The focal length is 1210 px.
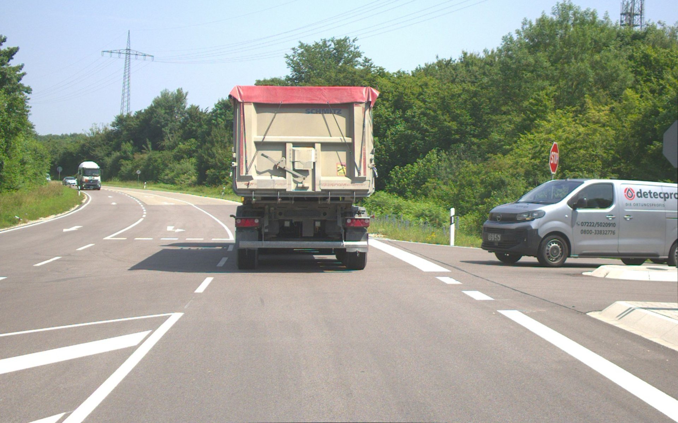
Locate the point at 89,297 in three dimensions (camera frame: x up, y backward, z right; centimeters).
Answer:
(-125, -1680, -343)

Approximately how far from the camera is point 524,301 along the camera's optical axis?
16.5 m

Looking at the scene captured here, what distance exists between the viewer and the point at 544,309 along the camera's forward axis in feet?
50.2

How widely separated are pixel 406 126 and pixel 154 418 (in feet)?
228

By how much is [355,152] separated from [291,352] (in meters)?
10.4

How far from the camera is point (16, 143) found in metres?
72.7

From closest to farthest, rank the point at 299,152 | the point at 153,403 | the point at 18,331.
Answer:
the point at 153,403 → the point at 18,331 → the point at 299,152

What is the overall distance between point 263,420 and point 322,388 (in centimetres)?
142

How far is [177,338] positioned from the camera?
1224 centimetres

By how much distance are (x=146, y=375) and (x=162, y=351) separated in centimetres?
150

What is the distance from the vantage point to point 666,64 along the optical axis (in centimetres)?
6109

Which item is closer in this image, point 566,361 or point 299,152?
point 566,361

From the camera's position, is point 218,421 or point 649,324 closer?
point 218,421

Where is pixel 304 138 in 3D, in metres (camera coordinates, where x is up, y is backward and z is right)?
(1.20, -21.27, -0.56)

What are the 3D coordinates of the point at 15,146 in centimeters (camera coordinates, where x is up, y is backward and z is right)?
(360, -7258, -1927)

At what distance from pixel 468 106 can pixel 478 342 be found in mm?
61055

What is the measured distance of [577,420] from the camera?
26.3ft

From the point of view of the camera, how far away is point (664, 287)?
19863 millimetres

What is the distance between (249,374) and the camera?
9940mm

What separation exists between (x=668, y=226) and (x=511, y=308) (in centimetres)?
1119

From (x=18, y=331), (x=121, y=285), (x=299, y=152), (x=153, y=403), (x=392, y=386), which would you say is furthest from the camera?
(x=299, y=152)

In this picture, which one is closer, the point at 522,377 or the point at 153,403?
the point at 153,403

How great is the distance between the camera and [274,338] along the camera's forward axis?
12.3 metres
